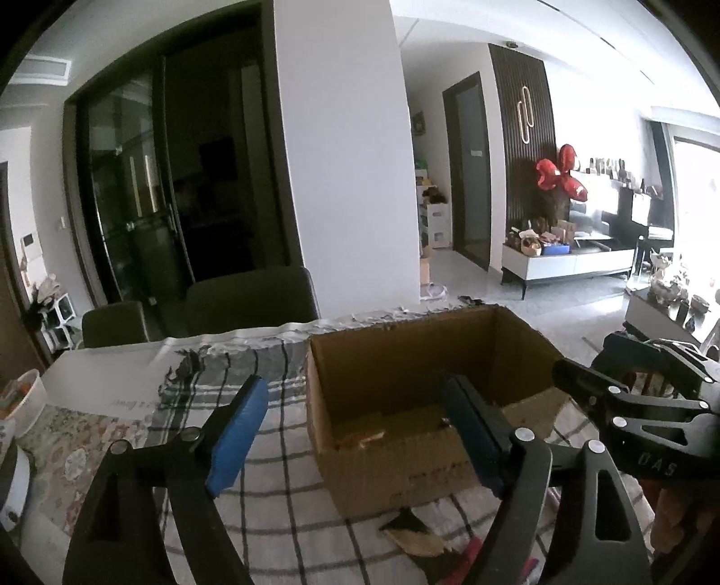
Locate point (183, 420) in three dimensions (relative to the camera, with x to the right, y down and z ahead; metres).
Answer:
(-0.286, 0.190, 0.365)

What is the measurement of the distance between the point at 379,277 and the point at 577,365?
51.91 inches

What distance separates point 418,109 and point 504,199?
92.69 inches

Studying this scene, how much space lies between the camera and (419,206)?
3.45 meters

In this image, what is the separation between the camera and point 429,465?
0.18 m

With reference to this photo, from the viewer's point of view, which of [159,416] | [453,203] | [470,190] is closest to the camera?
[159,416]

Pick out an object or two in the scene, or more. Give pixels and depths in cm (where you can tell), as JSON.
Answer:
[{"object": "open cardboard box", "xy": [360, 374], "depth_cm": 30.9}, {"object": "white bowl", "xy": [23, 405]}]

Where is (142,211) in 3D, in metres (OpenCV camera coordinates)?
(-1.243, -0.549, 1.186)

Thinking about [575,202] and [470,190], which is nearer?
[575,202]

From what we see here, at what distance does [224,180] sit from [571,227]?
2732 mm

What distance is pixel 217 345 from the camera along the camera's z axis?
1.833 ft

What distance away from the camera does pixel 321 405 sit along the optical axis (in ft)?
0.87

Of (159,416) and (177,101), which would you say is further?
(177,101)

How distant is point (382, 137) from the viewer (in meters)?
1.11

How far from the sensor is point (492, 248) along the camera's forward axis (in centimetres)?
242.3

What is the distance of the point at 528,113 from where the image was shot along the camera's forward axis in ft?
5.21

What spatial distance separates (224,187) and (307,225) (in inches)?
21.87

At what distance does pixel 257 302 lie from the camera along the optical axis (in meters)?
0.66
